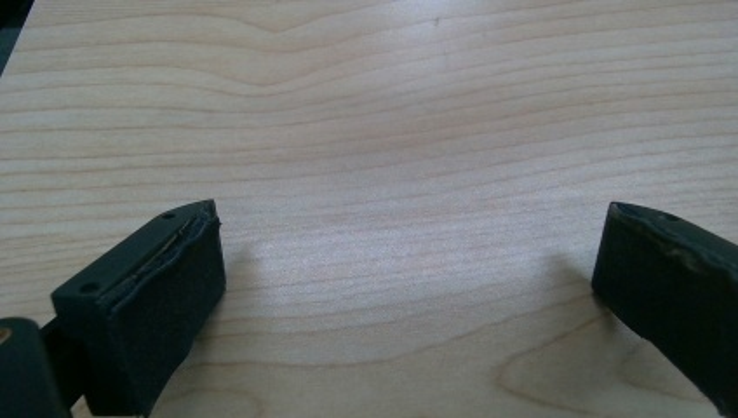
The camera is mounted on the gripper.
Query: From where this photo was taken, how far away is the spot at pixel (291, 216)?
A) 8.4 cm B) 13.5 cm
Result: B)
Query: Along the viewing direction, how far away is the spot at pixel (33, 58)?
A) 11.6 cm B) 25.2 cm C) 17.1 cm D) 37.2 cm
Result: C)
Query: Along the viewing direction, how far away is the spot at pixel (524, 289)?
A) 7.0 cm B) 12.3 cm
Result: B)
